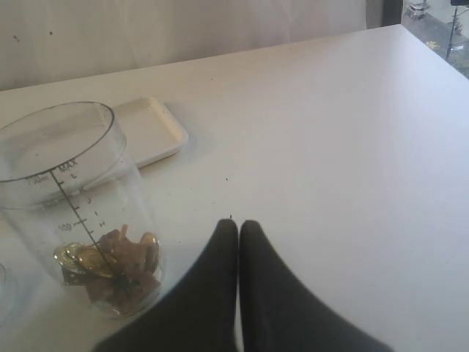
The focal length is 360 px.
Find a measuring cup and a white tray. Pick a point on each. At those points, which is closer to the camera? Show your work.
Measuring cup: pixel (72, 199), depth: about 20.5 cm
White tray: pixel (155, 135), depth: about 51.1 cm
Depths: 20.5 < 51.1
Closer to the camera: measuring cup
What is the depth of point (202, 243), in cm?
34.0
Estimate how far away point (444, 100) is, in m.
0.466
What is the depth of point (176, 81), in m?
0.665
